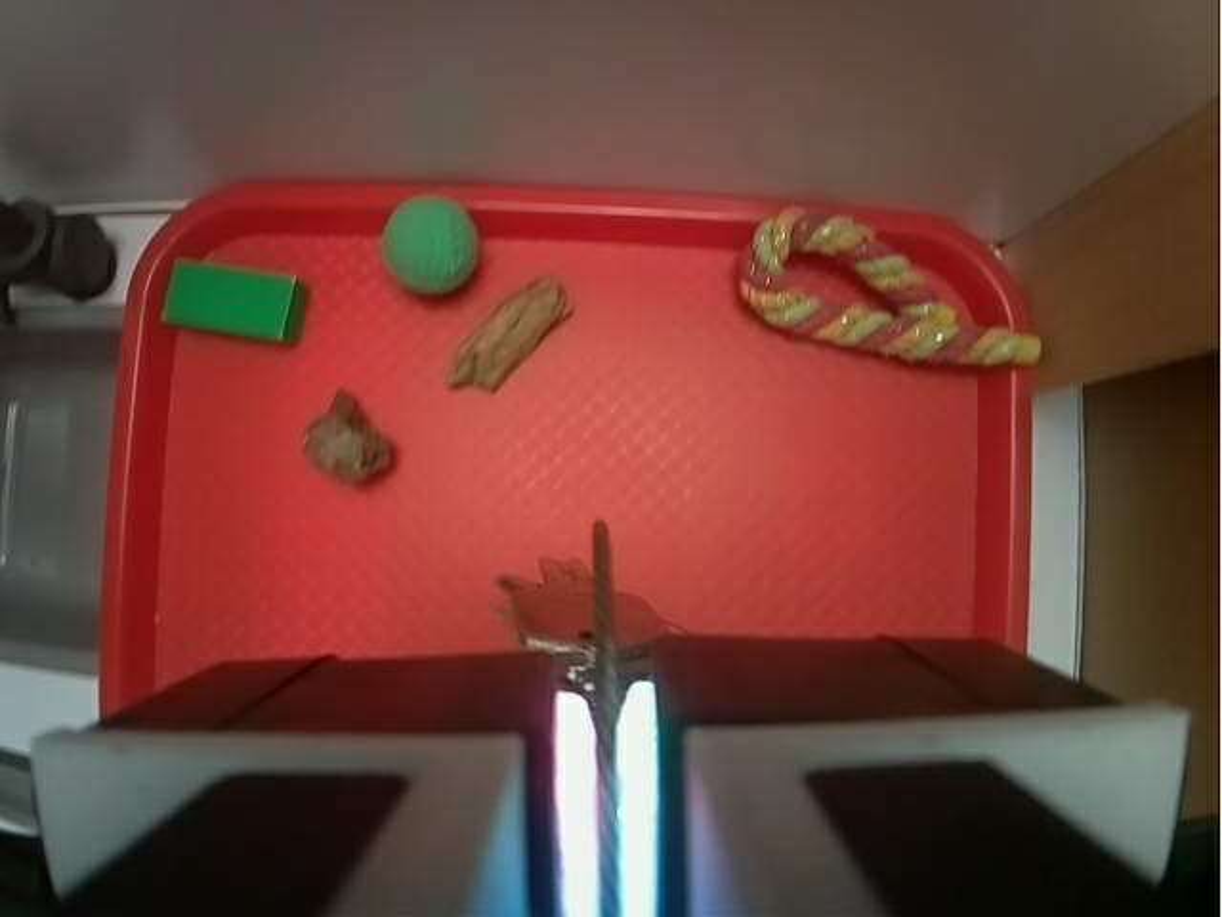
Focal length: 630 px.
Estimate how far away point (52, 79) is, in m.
0.20
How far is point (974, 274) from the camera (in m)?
0.28
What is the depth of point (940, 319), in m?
0.27
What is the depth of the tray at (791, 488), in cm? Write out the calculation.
Actual size ≈ 41.2 cm
Edge pixels: (114, 452), (1028, 388)
Size in pixels = sqrt((1028 - 114)^2 + (452 - 388)^2) = 916 px
Depth = focal length * actual size / size in pixels = 630 * 41.2 / 916 = 28.3 cm
